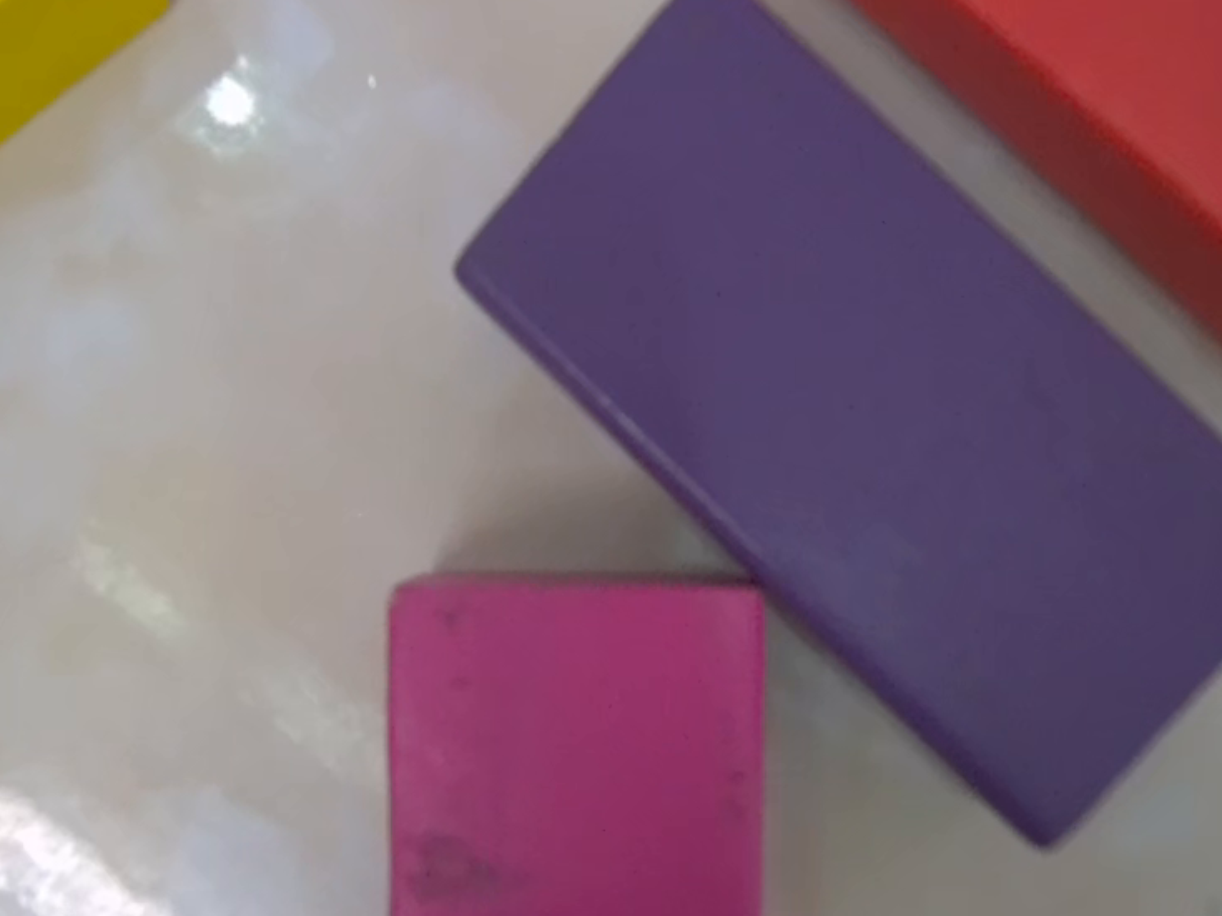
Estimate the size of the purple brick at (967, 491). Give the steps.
True size ≈ 5.9 cm
Endpoints: (573, 120), (1188, 699)
Apparent size = √((1188 - 573)² + (699 - 120)²) = 845 px
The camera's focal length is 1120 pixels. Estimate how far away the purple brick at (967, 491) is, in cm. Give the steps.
Depth = focal length · true size / apparent size = 1120 · 5.9 / 845 = 7.8 cm
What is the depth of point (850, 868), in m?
0.096
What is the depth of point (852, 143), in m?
0.082
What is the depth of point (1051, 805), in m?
0.080
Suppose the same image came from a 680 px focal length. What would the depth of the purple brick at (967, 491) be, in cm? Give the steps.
Depth = focal length · true size / apparent size = 680 · 5.9 / 845 = 4.7 cm
